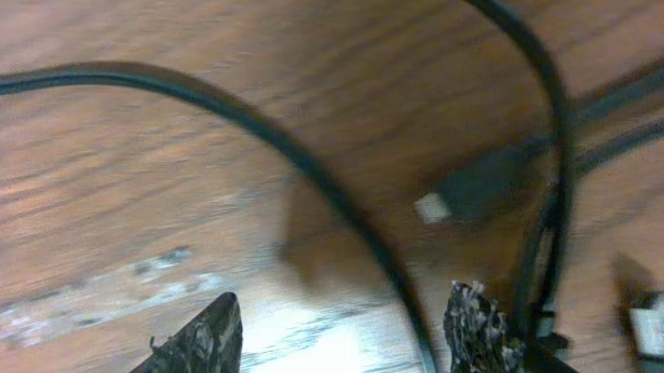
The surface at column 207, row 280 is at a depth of 12.6 cm.
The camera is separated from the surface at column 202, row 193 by 12.4 cm.
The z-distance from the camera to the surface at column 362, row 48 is 11.5 cm.
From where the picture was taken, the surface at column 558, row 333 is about 11.1 cm away.
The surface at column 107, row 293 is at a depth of 13.1 cm.
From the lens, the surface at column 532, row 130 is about 10.9 cm away.
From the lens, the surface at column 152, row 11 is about 12.3 cm away.
